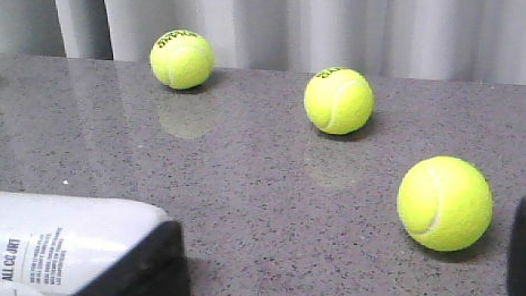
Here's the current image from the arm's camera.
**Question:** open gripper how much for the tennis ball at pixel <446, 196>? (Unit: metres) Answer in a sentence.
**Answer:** The true width of the tennis ball at pixel <446, 196> is 0.066m.

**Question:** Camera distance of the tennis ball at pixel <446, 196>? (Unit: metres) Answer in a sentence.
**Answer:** The tennis ball at pixel <446, 196> has a depth from the camera of 0.375m.

